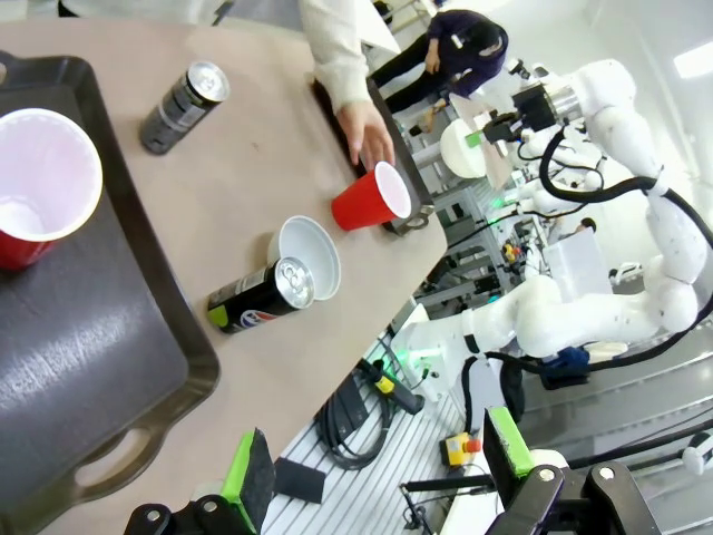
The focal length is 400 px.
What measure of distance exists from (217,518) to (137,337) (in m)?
0.316

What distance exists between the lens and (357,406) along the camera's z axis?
2.538 ft

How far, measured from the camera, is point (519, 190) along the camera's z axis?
2378 mm

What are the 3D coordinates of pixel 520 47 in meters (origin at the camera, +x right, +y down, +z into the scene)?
(1.724, -2.283, 3.332)

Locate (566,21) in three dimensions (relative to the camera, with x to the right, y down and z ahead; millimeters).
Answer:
(2122, -2471, 2964)

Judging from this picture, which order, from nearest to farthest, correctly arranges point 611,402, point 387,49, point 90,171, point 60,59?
point 90,171
point 60,59
point 387,49
point 611,402

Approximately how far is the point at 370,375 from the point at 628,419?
397.2 cm

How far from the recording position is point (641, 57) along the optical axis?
2588 millimetres

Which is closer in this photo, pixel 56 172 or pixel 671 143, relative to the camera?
pixel 56 172

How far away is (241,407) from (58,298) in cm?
22.7

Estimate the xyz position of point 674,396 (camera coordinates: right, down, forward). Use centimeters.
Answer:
(332.4, 122.2, 301.9)

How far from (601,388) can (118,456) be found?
4600mm

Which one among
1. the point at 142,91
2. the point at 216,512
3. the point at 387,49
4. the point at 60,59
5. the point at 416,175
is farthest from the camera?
the point at 387,49

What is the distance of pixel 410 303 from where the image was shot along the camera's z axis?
110.8cm

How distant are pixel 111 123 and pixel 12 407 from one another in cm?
31.0

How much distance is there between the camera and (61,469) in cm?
24.2

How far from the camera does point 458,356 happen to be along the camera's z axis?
0.986m

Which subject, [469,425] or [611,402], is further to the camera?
[611,402]

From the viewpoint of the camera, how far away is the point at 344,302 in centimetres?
63.7

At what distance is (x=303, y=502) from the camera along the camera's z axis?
613 mm

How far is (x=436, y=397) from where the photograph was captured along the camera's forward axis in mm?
1015

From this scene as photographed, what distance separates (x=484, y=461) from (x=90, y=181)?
3.862 ft

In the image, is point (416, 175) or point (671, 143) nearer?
point (416, 175)
